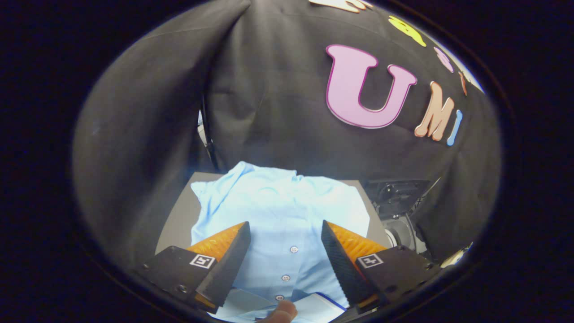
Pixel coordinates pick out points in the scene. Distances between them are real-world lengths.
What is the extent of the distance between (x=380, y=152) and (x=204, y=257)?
626 millimetres

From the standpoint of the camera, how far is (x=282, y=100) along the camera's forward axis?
0.385 m

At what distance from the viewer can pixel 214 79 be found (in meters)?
0.271

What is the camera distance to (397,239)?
0.446 metres

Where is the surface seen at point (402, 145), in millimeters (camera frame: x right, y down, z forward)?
(471, -105, 477)

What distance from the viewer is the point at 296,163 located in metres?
0.560

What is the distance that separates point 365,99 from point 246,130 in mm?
386

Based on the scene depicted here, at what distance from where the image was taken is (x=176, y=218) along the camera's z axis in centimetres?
17.5

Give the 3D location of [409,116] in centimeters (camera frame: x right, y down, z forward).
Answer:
(43.8, -21.4, 37.6)

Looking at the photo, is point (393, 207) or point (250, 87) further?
point (393, 207)

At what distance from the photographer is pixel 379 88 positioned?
1.084 ft

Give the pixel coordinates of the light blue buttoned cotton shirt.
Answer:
(282, 206)

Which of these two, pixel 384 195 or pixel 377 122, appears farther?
pixel 377 122

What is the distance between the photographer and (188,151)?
0.975 ft

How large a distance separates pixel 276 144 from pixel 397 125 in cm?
45.5

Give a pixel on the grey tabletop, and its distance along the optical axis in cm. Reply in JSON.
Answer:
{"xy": [179, 220], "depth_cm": 17.5}

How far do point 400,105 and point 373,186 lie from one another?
0.337 meters

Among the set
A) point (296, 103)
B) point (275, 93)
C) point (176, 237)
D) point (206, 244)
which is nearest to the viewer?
point (206, 244)

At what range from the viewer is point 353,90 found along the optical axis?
353 mm
